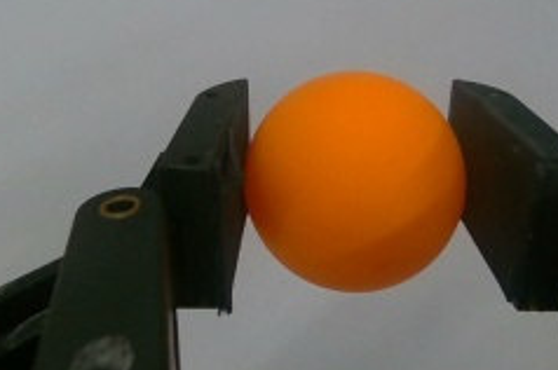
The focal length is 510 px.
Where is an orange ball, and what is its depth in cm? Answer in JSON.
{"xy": [355, 158], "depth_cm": 8.6}
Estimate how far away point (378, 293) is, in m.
0.21
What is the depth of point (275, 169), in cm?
9.1
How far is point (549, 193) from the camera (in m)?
0.07
